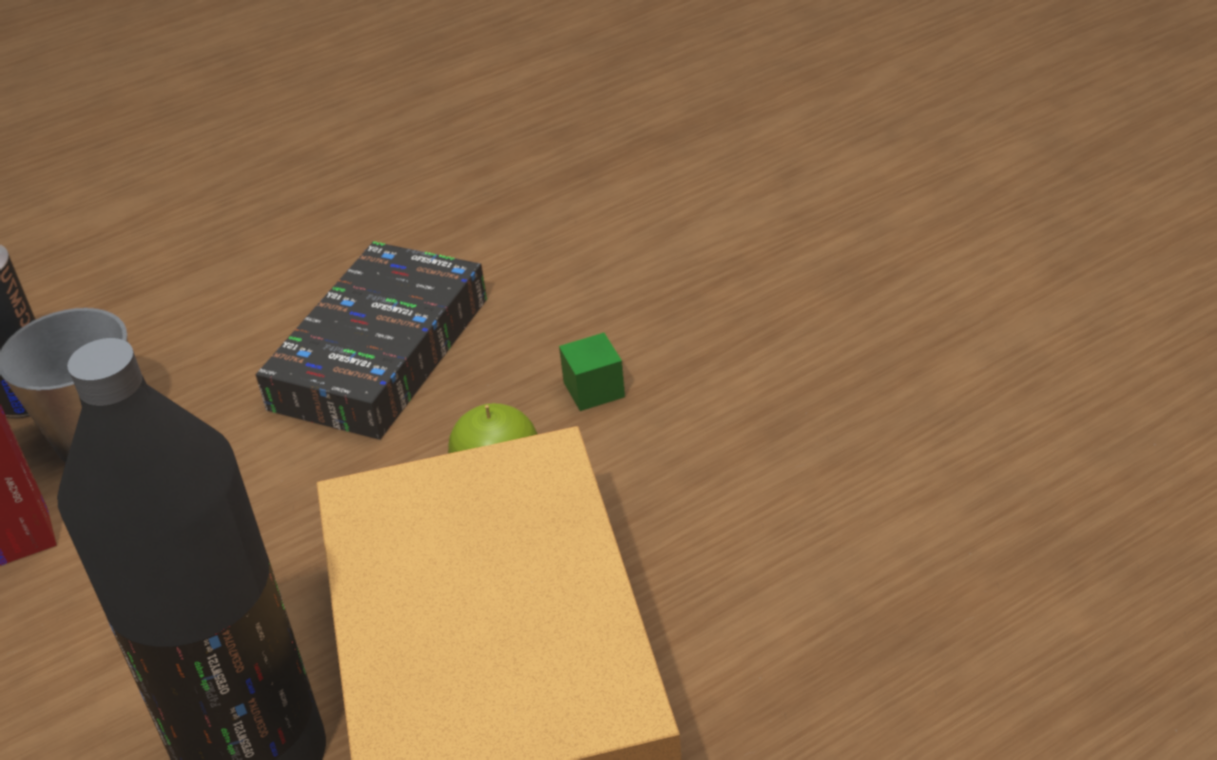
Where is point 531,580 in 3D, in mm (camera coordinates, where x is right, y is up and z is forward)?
(-45, -118, 885)

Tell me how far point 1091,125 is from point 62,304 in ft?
2.975

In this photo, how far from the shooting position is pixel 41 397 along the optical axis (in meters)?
1.048

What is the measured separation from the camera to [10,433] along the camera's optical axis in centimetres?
101.2

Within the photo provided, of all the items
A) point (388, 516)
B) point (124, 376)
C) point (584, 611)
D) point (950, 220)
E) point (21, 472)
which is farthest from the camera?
point (950, 220)

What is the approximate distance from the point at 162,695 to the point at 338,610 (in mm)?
115

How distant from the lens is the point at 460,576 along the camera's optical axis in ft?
2.926

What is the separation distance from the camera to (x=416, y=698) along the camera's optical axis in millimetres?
827

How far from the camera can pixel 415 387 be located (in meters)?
1.140

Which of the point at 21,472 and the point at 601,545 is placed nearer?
the point at 601,545

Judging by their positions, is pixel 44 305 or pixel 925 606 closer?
pixel 925 606

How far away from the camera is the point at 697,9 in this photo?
1571mm

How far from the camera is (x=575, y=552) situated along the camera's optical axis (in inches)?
35.41

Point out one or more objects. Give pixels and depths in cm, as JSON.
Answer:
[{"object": "block", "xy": [592, 371], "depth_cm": 109.5}]

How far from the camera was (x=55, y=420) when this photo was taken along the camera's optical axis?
1067 mm

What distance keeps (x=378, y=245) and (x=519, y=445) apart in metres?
0.323

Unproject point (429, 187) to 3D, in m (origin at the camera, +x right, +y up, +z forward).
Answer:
(-0.161, 0.173, 1.355)

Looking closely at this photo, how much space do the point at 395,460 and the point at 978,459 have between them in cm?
41.3
